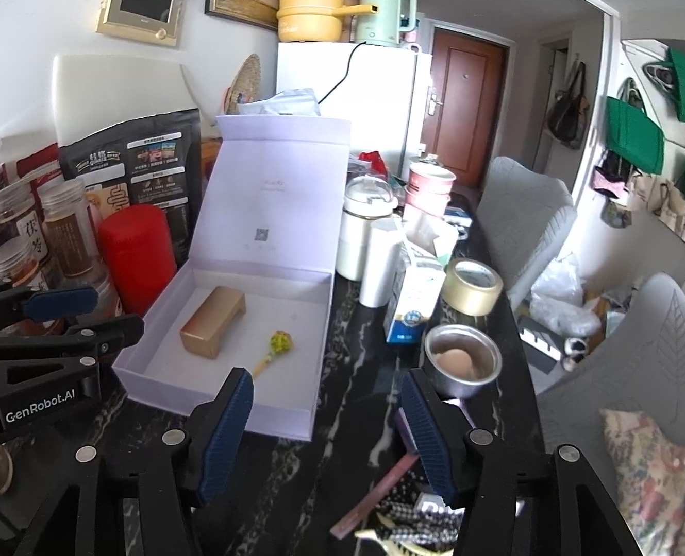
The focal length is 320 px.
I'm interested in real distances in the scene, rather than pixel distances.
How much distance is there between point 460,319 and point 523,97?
10.503ft

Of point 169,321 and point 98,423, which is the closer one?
point 98,423

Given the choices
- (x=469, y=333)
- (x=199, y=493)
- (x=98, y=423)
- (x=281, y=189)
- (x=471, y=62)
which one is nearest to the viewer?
(x=199, y=493)

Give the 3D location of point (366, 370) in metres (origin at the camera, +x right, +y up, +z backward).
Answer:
(0.030, -0.116, -0.383)

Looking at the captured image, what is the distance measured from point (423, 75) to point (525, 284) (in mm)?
736

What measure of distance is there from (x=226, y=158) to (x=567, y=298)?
2009 millimetres

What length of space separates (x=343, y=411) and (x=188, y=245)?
0.35 metres

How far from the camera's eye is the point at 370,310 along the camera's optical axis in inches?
18.93

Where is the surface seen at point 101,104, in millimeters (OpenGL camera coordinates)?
(-416, 313, -375)

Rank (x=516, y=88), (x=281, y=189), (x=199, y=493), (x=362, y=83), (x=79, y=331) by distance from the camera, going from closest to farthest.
(x=199, y=493) < (x=79, y=331) < (x=281, y=189) < (x=362, y=83) < (x=516, y=88)

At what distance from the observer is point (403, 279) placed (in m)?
0.37

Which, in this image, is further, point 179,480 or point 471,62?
point 471,62

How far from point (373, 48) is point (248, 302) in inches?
34.85

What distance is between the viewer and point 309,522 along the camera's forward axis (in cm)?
22.4

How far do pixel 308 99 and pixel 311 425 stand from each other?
0.59 m

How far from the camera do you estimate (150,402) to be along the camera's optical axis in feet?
0.96

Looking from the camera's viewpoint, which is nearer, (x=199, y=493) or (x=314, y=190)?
(x=199, y=493)

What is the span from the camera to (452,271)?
1.657 feet

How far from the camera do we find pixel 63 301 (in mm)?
139

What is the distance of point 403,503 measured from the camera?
0.736 feet

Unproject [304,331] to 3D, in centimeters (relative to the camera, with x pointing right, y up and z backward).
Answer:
(-5.1, -7.3, -42.2)

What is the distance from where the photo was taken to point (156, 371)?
0.33 meters

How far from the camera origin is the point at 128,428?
26.4 cm
